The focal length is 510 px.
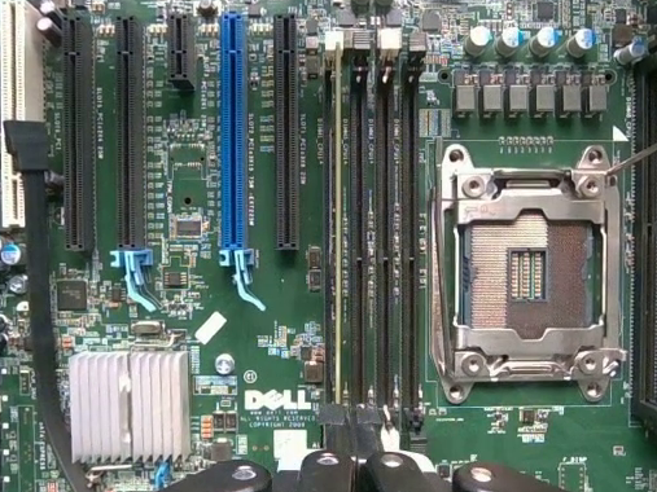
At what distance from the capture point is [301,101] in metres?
0.20

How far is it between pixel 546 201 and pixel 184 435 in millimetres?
168

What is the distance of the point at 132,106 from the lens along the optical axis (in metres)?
0.20

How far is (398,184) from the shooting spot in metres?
0.20

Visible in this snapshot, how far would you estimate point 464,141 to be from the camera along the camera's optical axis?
8.12 inches

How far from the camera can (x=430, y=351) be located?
20.3 cm

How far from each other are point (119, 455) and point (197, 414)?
3.2cm

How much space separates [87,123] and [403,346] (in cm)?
15.3

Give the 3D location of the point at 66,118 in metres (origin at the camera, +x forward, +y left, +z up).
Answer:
(0.197, 0.103, 0.050)

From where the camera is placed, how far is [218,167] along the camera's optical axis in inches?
8.00

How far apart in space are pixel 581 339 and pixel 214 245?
0.492 ft

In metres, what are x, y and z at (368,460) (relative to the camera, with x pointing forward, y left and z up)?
(0.115, -0.009, -0.049)

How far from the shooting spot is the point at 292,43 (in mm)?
197

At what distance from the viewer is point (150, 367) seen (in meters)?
0.20

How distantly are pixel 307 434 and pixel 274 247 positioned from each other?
0.250 feet

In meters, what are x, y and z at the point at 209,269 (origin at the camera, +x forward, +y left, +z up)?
(0.203, 0.048, -0.010)

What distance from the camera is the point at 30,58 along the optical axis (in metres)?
0.19

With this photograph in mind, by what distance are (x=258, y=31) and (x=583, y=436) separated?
210 mm
